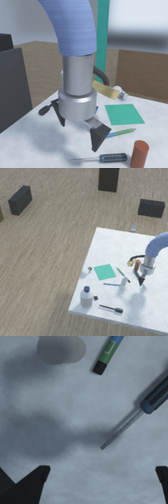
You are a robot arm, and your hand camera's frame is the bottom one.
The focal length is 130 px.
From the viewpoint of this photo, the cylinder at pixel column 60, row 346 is 8.2 cm away.
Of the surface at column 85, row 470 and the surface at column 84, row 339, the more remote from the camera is the surface at column 85, row 470.
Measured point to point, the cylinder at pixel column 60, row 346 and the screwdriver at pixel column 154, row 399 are 9.9 cm apart.
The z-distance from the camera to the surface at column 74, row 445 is 17.9 cm.
